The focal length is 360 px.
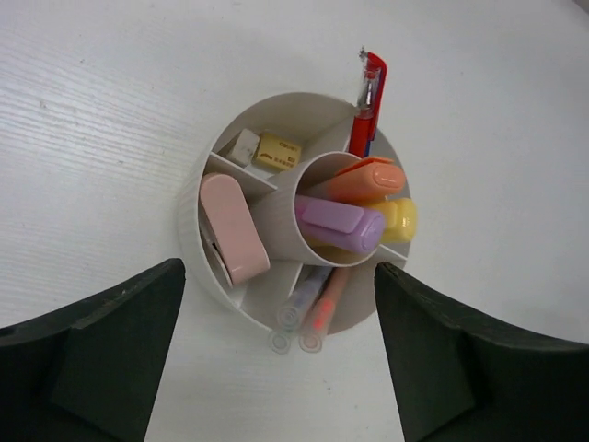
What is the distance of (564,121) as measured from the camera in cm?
50.5

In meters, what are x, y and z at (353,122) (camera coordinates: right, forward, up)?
(0.038, 0.218, 0.063)

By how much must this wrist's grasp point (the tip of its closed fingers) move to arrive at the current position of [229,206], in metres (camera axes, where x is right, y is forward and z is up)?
(-0.027, 0.043, 0.028)

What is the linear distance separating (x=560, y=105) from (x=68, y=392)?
638mm

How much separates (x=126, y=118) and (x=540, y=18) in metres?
0.564

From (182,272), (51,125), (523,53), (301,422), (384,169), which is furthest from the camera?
(523,53)

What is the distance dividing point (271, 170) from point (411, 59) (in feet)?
0.753

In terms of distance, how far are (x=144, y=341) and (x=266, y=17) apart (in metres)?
0.296

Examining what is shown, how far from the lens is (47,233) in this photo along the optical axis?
0.759 ft

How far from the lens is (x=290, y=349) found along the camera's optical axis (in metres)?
0.296

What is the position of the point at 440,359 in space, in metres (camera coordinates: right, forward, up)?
(0.035, 0.084, -0.031)

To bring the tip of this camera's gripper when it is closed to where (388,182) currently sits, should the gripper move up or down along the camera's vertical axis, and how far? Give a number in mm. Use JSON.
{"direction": "up", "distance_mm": 38}

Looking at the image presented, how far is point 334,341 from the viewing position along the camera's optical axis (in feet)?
1.048

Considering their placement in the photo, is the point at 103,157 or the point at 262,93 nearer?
the point at 103,157

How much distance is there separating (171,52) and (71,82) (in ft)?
0.246

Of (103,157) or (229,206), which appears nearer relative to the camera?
(229,206)

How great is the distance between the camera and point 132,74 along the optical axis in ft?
0.852

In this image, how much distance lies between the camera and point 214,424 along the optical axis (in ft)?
0.885

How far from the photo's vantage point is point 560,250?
1.577 ft

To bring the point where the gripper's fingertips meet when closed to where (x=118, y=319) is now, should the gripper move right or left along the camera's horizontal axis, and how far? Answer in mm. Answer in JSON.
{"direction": "left", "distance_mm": 40}

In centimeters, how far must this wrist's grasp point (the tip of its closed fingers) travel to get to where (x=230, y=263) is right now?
4.8

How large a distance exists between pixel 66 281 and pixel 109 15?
0.190m

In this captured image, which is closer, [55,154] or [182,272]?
[182,272]

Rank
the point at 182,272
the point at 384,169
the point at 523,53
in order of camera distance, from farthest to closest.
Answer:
1. the point at 523,53
2. the point at 384,169
3. the point at 182,272

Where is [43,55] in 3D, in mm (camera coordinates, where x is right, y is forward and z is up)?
(-164, 236, 114)

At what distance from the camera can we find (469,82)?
421 millimetres

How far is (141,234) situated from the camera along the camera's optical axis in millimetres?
256
